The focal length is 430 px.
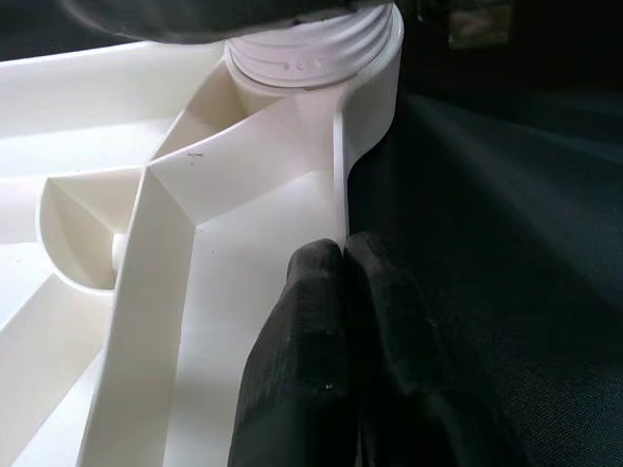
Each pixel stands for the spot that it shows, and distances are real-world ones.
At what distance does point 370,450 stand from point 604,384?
0.062m

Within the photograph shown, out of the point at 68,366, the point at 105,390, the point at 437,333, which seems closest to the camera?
the point at 437,333

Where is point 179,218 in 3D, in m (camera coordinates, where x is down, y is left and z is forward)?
(-0.005, 0.046, 0.148)

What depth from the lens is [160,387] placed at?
11.9 cm

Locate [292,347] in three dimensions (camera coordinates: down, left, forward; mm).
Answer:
(16, 3, 59)

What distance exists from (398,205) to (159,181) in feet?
0.254

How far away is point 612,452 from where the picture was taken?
89mm

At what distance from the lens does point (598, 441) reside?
90mm

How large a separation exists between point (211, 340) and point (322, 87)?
3.29 inches

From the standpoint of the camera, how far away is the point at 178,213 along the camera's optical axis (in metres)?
0.148

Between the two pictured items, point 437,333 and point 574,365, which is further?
point 574,365

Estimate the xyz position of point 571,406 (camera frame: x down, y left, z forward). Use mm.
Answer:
(38, -56, 94)

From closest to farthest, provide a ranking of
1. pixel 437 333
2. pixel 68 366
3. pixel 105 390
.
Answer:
pixel 437 333 → pixel 105 390 → pixel 68 366

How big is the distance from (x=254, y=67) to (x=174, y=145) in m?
0.040

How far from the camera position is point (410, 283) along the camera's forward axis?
7.0 cm

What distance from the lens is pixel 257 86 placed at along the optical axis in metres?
0.135

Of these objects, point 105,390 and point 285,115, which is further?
point 285,115

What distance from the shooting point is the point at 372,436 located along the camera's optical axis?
0.065 m

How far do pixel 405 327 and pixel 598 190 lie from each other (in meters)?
0.096

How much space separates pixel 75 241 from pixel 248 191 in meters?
0.059

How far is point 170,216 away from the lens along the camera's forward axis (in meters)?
0.142

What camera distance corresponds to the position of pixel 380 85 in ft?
0.431

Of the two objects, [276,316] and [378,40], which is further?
[378,40]
